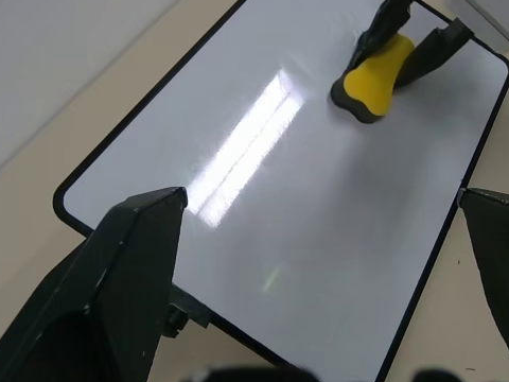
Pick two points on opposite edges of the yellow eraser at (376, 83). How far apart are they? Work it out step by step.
Real size ≈ 5.7 cm
Edge pixels: (347, 110), (412, 52)
Size in the image = sqrt((412 - 347)^2 + (110 - 52)^2) = 87 px
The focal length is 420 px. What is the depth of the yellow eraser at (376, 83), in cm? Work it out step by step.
Distance from the camera = focal length * real size / size in the image = 420 * 5.7 / 87 = 27.5 cm
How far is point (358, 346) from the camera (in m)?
0.230
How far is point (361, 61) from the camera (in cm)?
26.7
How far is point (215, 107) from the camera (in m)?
0.267
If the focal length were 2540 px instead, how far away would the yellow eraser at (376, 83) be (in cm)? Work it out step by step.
Distance from the camera = focal length * real size / size in the image = 2540 * 5.7 / 87 = 166.4 cm
